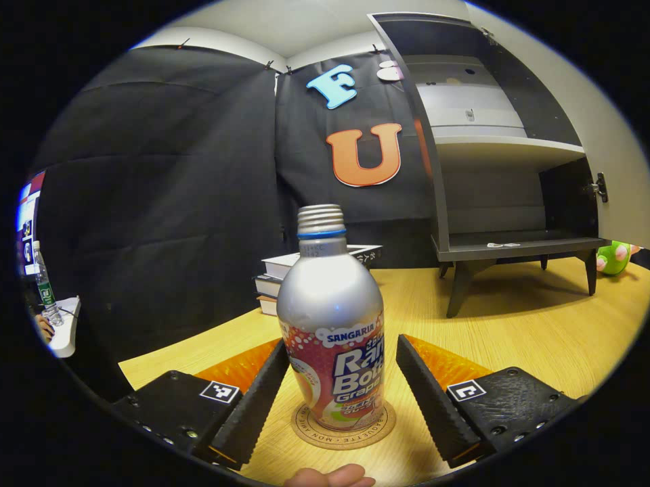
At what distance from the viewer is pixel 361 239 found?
0.785 meters

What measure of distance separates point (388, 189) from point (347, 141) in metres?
0.289

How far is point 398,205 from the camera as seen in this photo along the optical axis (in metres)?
0.714

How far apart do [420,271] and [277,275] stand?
0.458m

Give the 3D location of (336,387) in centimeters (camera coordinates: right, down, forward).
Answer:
(0.4, 10.2, 10.6)

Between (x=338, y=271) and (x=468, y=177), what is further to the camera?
(x=468, y=177)

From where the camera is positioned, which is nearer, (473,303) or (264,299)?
(473,303)

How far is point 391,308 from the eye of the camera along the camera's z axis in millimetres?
407

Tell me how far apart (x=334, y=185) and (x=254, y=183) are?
1.066 feet

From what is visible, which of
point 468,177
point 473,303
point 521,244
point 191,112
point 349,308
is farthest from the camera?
point 191,112

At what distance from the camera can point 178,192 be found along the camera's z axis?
0.641 metres

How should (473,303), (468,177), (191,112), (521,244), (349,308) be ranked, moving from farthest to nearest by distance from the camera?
1. (191,112)
2. (468,177)
3. (473,303)
4. (521,244)
5. (349,308)

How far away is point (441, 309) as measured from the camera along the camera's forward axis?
1.201 ft

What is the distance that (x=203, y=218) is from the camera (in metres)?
0.707

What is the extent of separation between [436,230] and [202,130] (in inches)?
35.48

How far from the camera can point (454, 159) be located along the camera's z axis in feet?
1.110

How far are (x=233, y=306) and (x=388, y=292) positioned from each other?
1.991ft

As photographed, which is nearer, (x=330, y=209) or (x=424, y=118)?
(x=330, y=209)

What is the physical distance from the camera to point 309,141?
0.840 meters

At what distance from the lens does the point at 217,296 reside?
74.2 cm

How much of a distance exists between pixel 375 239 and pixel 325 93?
0.824 metres

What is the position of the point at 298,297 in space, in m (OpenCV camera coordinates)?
(-0.014, 0.032, 0.110)

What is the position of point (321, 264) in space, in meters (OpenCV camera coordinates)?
(-0.002, 0.013, 0.116)
